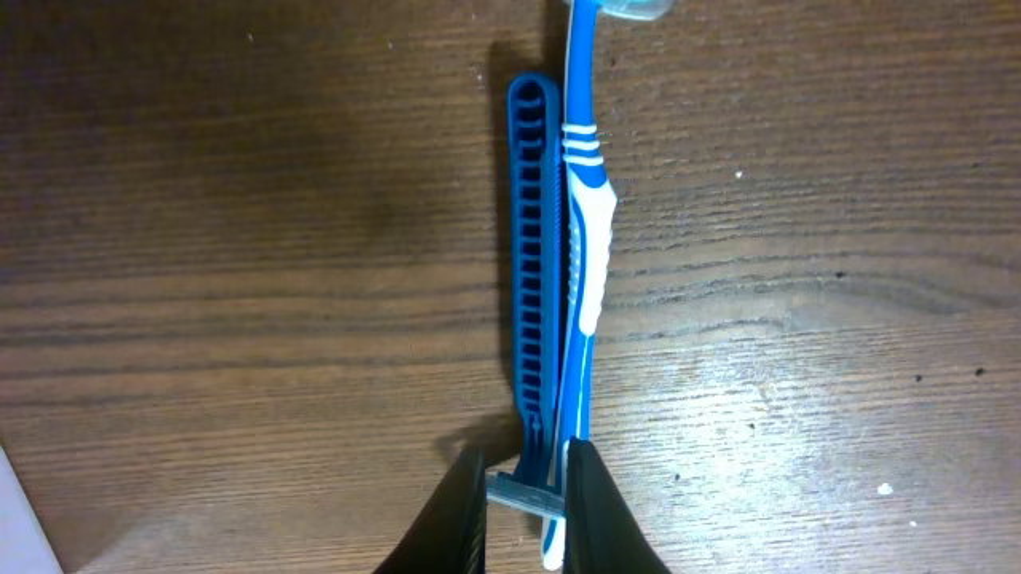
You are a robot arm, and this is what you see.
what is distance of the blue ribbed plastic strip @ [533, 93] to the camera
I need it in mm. 119 mm or so.
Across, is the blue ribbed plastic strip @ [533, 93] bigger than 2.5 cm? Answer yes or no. No.
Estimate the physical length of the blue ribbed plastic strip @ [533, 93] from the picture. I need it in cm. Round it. I'd say 11 cm.
